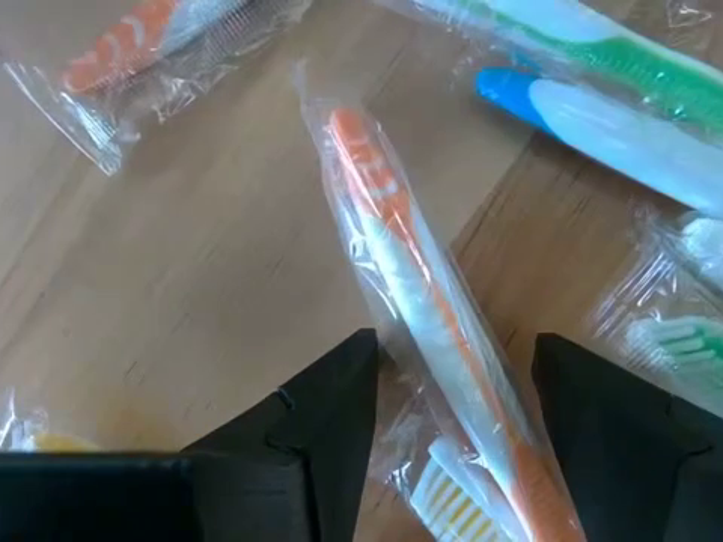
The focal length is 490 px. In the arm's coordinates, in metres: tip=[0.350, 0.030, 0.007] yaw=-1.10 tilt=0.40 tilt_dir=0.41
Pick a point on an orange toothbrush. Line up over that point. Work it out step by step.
Orange toothbrush: pixel (433, 325)
Spot straight below the gripper: (457, 360)
Offset right in the picture ≈ -0.007 m
Offset up in the picture ≈ 0.008 m
Picture right, in the arm's axes = (cos(yaw), sin(yaw)) = (cos(-1.10), sin(-1.10)) = (0.454, -0.891)
Picture up, in the arm's axes = (-sin(yaw), cos(yaw)) = (0.891, 0.454)
Move = offset right × picture right + offset up × picture up = -0.007 × (0.454, -0.891) + 0.008 × (0.891, 0.454) = (0.004, 0.010) m
Target = tip + move = (0.350, 0.030) + (0.004, 0.010) = (0.354, 0.040) m
Distance to move = √(0.004² + 0.010²) = 0.011 m
Lined up to begin with (within 0.02 m)? 0.011 < 0.02, so yes
